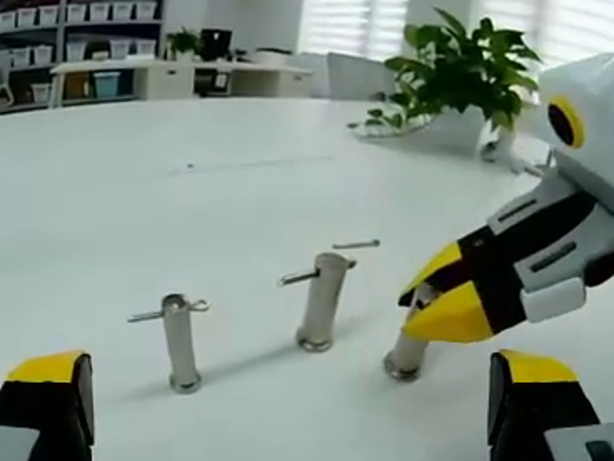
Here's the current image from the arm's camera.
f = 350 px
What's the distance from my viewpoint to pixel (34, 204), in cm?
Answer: 31.9
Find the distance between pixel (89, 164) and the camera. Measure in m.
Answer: 0.440
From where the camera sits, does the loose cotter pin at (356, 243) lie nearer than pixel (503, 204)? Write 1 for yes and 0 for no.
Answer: 1
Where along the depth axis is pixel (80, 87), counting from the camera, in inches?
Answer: 146.0
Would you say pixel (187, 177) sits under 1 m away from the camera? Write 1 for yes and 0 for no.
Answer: 1
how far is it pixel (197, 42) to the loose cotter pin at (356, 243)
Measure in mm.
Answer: 3341
